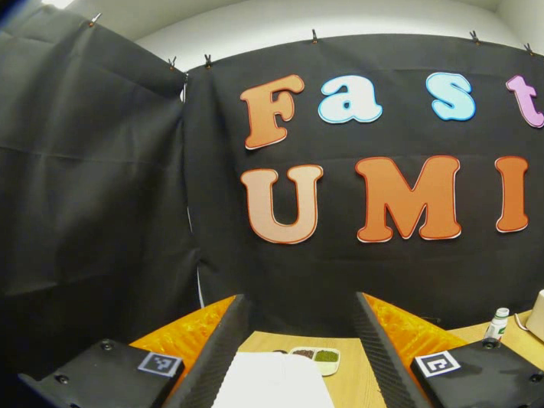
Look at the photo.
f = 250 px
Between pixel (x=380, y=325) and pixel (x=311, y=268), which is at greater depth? Pixel (x=311, y=268) sits farther back.
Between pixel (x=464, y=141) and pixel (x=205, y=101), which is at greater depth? Pixel (x=205, y=101) sits farther back.
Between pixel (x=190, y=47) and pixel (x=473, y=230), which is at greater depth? Pixel (x=190, y=47) sits farther back.
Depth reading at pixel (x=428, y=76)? Estimated at 26.0 inches.
